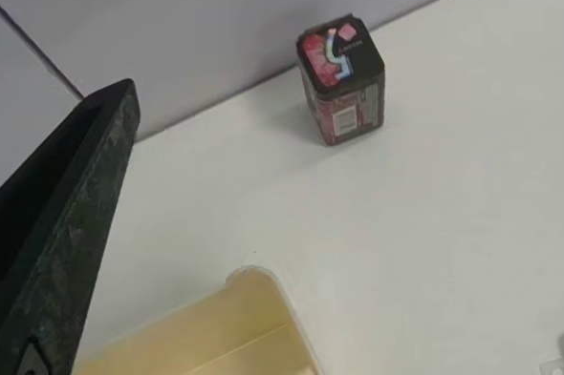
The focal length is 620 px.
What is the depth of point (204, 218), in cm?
40.3
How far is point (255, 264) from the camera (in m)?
0.39
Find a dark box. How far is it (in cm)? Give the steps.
Position in the image: (336, 49)
Edge pixels: (306, 92), (383, 64)
Size in pixels = √((383 - 306)² + (92 - 64)²) = 82 px
True size ≈ 4.5 cm
Distance = focal length · true size / size in pixels = 620 · 4.5 / 82 = 34.0 cm
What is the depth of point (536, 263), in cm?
37.4
